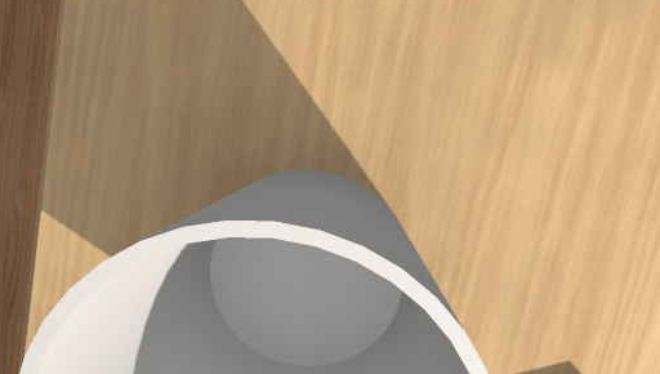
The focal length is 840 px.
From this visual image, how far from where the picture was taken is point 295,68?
23.7 cm

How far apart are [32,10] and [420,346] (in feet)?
2.892

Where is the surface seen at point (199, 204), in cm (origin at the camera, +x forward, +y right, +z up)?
(24.8, -3.8, -0.5)

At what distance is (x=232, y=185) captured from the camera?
0.246 m

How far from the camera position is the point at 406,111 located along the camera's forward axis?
23.8cm

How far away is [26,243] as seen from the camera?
41.27 inches

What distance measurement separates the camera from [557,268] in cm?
24.5

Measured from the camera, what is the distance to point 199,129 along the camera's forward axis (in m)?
0.243

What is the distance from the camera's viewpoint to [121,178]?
0.814ft

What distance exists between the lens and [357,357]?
0.249 metres

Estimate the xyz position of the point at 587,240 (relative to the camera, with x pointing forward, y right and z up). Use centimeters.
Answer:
(24.3, 7.5, -1.6)
